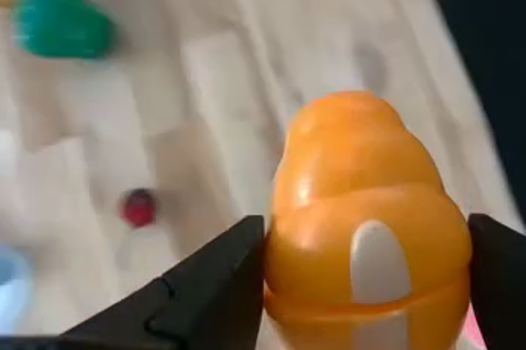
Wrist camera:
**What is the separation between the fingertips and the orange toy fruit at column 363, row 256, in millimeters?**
25 millimeters.

